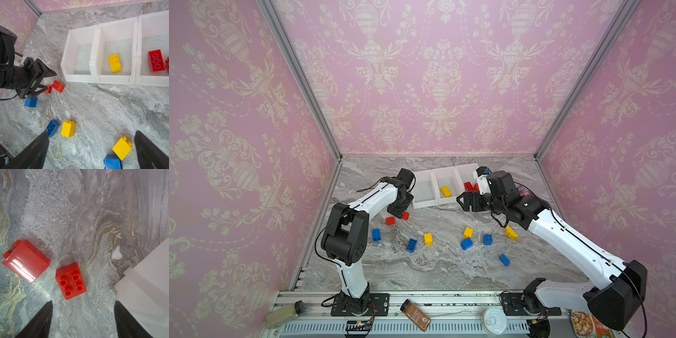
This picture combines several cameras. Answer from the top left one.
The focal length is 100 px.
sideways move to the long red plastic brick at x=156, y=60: Right: 19.9 centimeters.
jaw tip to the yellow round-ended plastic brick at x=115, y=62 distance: 26.7 centimeters.
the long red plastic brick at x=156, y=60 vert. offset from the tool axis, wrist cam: Up: 1.4 centimeters.
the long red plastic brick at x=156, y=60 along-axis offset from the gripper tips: 21.5 centimeters.
